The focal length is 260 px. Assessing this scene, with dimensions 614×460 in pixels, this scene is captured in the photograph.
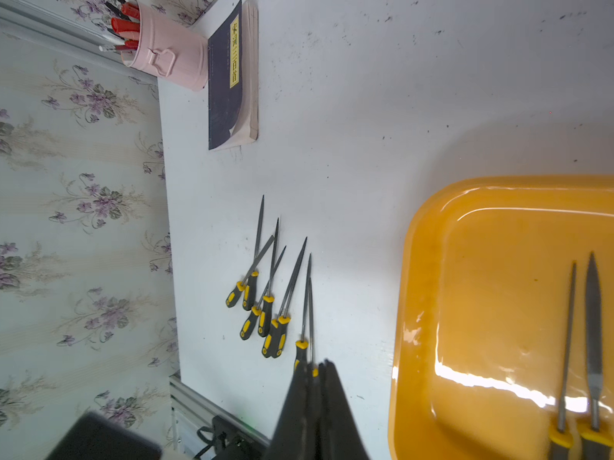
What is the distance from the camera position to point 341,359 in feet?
1.055

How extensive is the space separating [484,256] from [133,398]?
0.780 m

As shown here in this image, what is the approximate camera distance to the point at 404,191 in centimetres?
26.3

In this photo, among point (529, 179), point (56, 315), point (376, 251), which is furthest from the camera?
point (56, 315)

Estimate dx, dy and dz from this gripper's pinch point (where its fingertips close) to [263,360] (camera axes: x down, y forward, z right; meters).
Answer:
(0.145, 0.321, -0.071)

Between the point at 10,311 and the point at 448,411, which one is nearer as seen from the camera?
the point at 448,411

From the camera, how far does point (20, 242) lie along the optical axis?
49.8cm

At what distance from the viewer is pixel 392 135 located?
269 millimetres

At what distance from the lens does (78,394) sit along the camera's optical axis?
0.550 meters

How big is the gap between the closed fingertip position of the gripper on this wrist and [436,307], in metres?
0.195

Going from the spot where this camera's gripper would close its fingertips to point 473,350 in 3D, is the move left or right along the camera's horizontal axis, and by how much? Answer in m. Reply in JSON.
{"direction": "right", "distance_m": 0.147}

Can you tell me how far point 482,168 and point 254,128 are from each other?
11.93 inches

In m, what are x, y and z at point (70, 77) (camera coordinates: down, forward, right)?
(-0.307, 0.560, -0.511)

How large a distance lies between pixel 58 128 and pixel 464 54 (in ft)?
2.409

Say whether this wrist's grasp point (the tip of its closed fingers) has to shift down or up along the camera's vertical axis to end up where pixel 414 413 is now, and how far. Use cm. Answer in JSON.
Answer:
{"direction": "down", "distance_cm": 10.8}

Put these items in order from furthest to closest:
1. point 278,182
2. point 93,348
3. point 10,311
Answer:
point 93,348 > point 10,311 > point 278,182

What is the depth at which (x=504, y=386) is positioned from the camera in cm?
21.7

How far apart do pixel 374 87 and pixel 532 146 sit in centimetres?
15.4

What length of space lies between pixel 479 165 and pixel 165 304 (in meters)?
0.724

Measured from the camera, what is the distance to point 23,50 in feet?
1.677

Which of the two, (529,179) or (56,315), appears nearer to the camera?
(529,179)

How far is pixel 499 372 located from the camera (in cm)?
21.9

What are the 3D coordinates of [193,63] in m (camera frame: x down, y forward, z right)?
(-0.278, 0.460, -0.202)

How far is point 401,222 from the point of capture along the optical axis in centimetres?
26.7

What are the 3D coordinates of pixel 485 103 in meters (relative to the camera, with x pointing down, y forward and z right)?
(-0.101, 0.218, 0.152)

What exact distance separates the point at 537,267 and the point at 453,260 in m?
0.058
